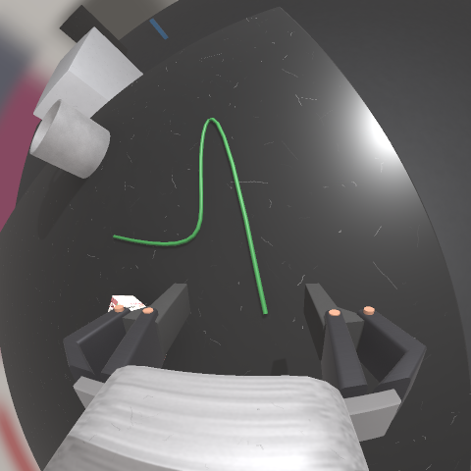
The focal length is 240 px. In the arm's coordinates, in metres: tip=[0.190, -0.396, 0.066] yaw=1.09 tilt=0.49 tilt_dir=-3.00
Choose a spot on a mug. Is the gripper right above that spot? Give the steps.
Mug: pixel (70, 140)
Where the gripper would land: (274, 295)
Offset right in the picture ≈ -0.268 m
Offset up in the picture ≈ 0.188 m
Picture right, in the arm's axes = (cos(yaw), sin(yaw)) = (cos(1.09), sin(1.09)) = (0.462, 0.887)
Picture up, in the arm's axes = (-sin(yaw), cos(yaw)) = (-0.887, 0.462)
Move = offset right × picture right + offset up × picture up = -0.268 × (0.462, 0.887) + 0.188 × (-0.887, 0.462) = (-0.291, -0.151) m
New position = tip + move = (0.190, -0.396) + (-0.291, -0.151) = (-0.101, -0.547) m
Distance to move = √((-0.291)² + (-0.151)²) = 0.328 m
Lined up (within 0.02 m)? 0.328 ≥ 0.02, so no
